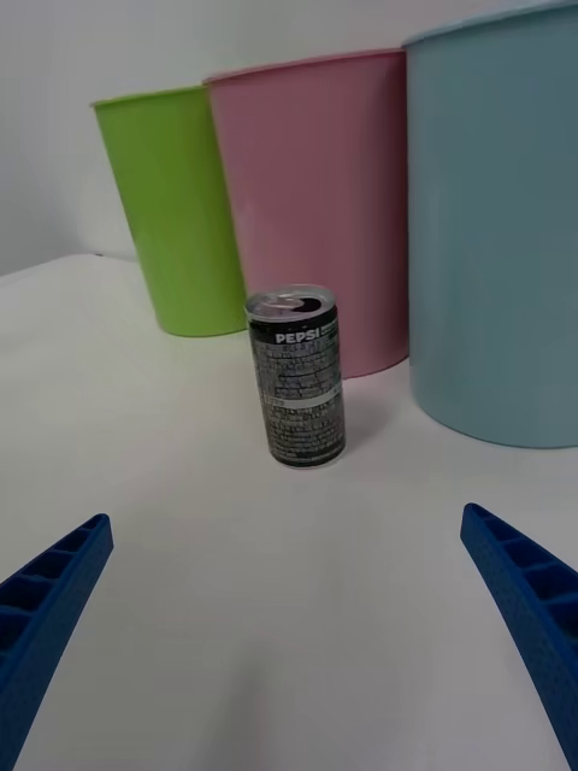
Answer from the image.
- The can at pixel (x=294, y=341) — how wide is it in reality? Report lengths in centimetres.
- I'd put it at 4.9 cm.
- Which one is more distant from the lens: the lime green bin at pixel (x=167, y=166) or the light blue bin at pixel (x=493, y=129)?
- I think the lime green bin.
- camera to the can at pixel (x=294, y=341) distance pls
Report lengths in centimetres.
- Maybe 25.4 cm.
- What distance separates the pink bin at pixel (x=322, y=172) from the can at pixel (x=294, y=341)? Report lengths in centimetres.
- Roughly 13.0 cm in a straight line.
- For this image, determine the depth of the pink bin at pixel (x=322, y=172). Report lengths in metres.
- Roughly 0.309 m.
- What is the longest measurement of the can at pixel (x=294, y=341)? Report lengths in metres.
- I'd put the can at pixel (x=294, y=341) at 0.112 m.
